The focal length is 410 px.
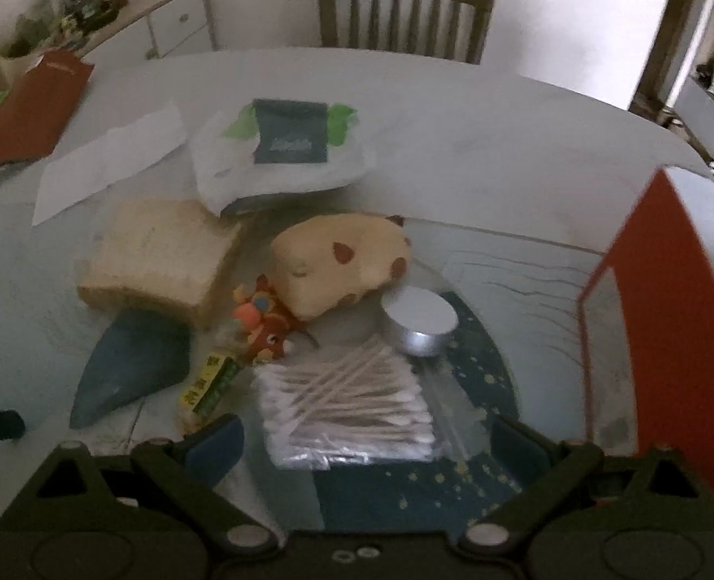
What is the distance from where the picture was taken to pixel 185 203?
24.0 cm

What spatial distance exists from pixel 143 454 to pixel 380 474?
0.119 meters

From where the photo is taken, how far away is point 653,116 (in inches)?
77.98

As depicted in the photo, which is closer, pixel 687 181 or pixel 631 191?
pixel 687 181

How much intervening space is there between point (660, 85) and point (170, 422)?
10.905ft

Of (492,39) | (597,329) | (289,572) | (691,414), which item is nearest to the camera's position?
(289,572)

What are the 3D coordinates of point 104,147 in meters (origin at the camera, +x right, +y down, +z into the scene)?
(-0.255, -0.150, 0.336)

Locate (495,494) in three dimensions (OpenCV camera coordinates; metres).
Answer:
(0.064, 0.093, 0.162)

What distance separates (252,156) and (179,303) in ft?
0.296

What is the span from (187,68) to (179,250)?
363 millimetres

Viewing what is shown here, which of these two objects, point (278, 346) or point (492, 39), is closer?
point (278, 346)

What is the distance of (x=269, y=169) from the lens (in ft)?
0.743

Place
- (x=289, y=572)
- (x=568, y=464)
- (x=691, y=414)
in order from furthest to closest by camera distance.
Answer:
(x=691, y=414), (x=568, y=464), (x=289, y=572)

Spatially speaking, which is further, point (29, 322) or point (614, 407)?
point (29, 322)

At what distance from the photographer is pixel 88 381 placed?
194 mm

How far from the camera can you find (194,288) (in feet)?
0.662

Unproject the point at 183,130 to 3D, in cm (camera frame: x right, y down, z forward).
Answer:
(-16.2, -15.2, 33.6)

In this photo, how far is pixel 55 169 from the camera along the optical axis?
0.325 m

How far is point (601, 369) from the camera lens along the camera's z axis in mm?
177

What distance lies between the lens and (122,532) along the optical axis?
1.89 inches

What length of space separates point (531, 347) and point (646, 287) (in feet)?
0.253

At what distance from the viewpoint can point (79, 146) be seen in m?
0.346

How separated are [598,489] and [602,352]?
130 millimetres
